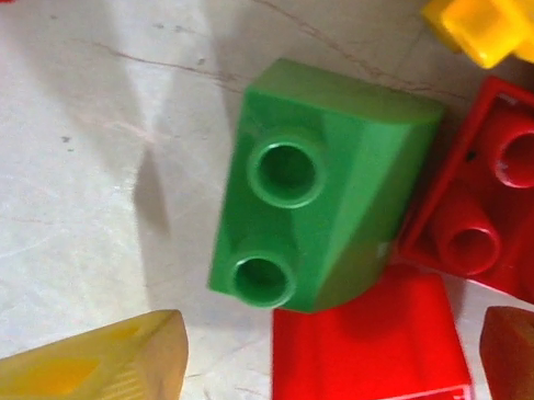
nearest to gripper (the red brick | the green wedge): red brick
